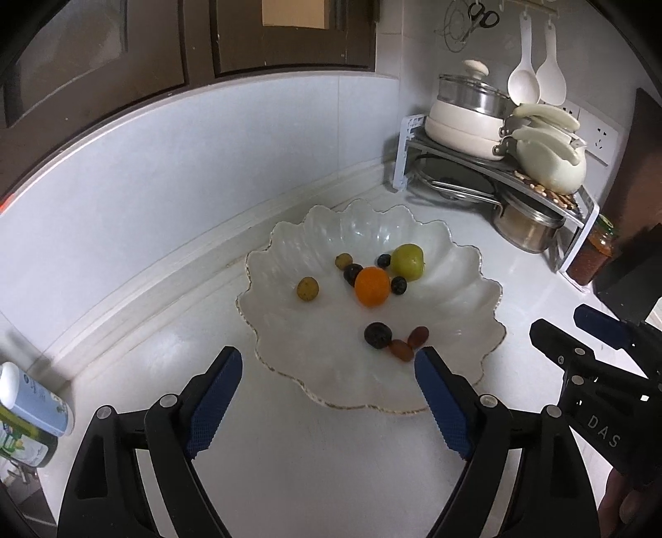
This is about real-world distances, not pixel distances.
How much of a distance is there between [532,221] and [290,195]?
1.428ft

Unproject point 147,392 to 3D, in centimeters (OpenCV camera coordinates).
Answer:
(-21.2, 13.2, 22.2)

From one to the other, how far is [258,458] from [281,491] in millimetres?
40

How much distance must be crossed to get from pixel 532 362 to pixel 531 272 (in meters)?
0.193

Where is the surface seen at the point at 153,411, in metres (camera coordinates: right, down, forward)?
(-0.059, 0.044, 0.062)

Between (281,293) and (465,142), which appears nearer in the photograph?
(281,293)

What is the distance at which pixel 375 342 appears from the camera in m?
0.252

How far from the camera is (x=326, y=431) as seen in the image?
0.212 m

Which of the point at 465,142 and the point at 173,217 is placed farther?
the point at 465,142

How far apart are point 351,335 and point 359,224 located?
156 millimetres

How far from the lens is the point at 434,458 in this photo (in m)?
0.185

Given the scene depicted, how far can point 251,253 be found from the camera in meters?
0.268

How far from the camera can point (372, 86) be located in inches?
14.24

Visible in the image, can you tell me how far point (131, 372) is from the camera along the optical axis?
0.236m

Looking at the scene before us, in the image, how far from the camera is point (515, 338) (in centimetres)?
27.0

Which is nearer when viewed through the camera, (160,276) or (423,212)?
(160,276)

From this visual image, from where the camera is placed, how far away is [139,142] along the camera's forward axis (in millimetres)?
184

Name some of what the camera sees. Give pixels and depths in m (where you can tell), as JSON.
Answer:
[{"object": "green fruit", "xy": [408, 262], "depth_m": 0.301}, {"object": "counter", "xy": [331, 455], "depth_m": 0.194}, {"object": "scalloped glass bowl", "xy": [475, 298]}]
